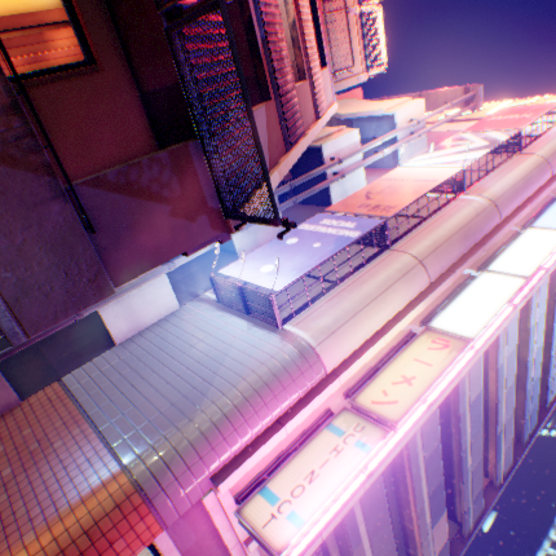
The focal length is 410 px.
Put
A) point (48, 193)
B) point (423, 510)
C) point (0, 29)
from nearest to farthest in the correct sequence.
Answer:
point (48, 193) → point (0, 29) → point (423, 510)

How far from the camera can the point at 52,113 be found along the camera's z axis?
5480 millimetres

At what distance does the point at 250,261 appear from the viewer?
38.8ft

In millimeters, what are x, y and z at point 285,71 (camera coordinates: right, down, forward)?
(162, -4587, 9459)

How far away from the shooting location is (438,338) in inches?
432

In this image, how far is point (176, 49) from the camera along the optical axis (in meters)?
4.99

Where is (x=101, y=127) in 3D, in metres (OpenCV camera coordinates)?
(-2.46, -2.09, 5.89)

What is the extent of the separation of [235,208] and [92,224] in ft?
5.97

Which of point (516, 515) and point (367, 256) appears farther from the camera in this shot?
point (516, 515)

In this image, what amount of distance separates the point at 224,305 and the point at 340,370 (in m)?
4.01

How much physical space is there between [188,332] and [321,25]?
1129 centimetres

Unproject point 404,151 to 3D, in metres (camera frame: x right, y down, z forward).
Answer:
(5.50, -5.46, 18.26)

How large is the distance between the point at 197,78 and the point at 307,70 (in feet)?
25.7

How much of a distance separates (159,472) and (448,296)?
9571 mm

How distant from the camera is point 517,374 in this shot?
20381mm

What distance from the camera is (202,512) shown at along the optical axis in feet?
26.0

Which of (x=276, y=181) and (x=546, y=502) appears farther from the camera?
(x=546, y=502)

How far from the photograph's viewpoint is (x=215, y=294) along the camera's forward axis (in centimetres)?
1194

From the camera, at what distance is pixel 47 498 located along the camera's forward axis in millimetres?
7166

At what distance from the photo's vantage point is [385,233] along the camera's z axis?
483 inches

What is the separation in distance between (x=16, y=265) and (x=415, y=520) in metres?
15.7

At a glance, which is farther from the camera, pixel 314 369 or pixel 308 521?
pixel 314 369

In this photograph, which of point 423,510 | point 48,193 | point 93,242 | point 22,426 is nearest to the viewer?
point 48,193
